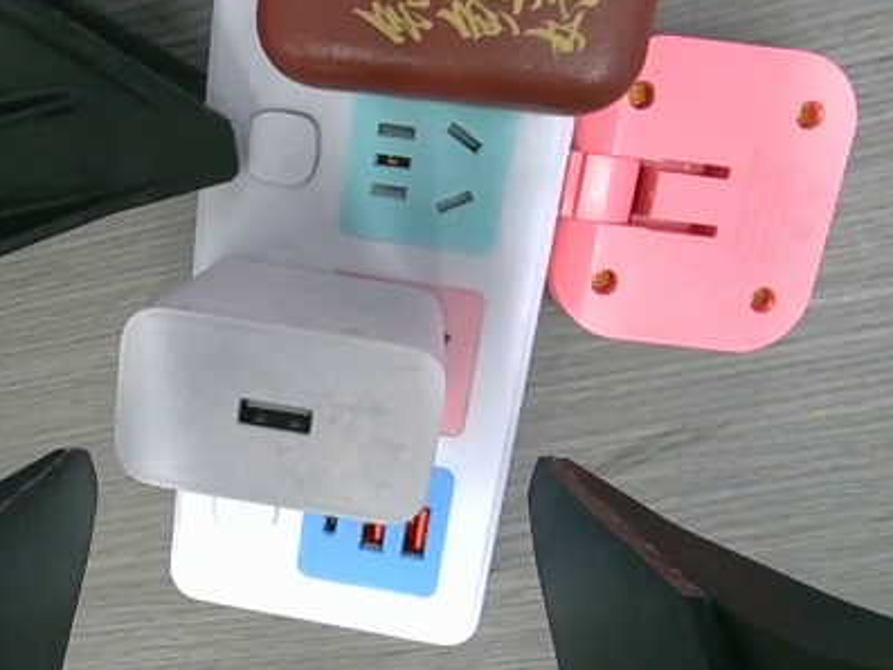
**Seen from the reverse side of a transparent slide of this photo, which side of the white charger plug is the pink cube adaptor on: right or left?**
Left

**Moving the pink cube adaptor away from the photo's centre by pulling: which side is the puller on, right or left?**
Right

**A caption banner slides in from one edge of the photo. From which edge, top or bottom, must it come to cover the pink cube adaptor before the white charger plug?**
Top

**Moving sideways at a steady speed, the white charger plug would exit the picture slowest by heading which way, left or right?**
Right

